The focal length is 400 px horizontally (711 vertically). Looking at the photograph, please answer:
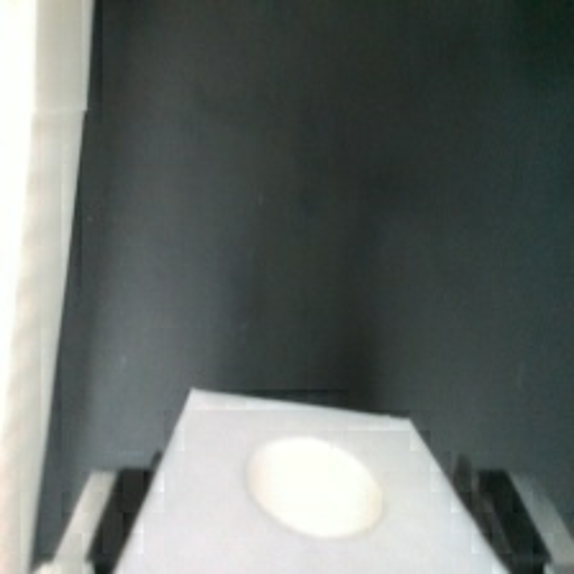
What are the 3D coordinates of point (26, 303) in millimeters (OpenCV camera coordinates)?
(-88, 4, 136)

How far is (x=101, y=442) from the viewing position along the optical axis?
165mm

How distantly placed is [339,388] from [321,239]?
0.034m

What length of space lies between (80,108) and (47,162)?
1.8cm

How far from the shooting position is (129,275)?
0.155m

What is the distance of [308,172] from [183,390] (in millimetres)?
69

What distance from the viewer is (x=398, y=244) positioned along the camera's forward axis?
0.489 ft

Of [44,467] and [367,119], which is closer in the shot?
[367,119]

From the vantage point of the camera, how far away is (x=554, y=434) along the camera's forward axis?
156 mm

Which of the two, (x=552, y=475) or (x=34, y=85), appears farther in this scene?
(x=552, y=475)

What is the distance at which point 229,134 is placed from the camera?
0.479 ft

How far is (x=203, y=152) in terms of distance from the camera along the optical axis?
14.7 cm

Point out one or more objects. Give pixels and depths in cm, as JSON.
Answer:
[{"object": "dark tabletop", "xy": [283, 206], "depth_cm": 14.9}]

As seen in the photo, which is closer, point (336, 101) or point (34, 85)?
point (34, 85)

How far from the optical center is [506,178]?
14.4 cm

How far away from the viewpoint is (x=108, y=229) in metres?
0.153

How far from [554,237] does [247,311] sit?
0.113 m

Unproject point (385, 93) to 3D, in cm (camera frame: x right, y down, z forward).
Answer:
(3.3, -3.7, 14.2)
